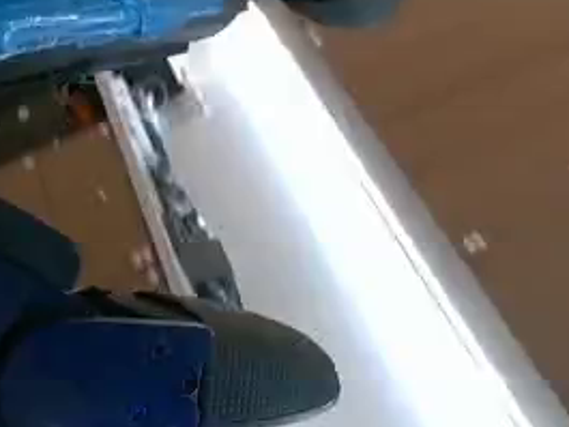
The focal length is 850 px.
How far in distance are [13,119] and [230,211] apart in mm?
798

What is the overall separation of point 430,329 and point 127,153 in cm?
99.2

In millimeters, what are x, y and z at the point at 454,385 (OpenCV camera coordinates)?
(411, 417, 2095)

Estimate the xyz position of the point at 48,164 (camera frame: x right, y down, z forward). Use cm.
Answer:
(-70.8, -14.9, 248.7)

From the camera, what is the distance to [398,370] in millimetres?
2168

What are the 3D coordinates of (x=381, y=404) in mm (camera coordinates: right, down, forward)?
(237, 472, 2123)

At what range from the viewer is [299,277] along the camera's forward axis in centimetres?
241.8

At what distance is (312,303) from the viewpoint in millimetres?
2351

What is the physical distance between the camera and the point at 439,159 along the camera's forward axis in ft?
7.78

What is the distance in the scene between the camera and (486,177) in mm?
2298

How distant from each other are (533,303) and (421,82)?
81.1cm

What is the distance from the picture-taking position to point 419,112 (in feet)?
8.16

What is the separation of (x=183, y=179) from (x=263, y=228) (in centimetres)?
36.5

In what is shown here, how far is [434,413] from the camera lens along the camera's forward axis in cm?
207.0

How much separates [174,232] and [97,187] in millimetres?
257

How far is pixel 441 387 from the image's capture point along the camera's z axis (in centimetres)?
210.7

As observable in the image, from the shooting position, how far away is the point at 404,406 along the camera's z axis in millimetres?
2102
